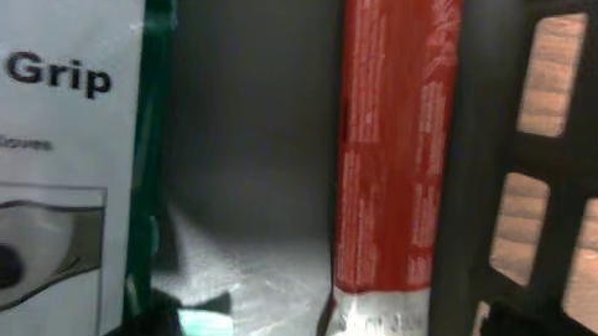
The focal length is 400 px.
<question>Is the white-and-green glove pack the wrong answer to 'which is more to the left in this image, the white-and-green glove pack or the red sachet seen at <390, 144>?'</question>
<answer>no</answer>
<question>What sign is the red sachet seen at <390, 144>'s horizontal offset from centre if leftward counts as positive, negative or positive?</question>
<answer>negative</answer>
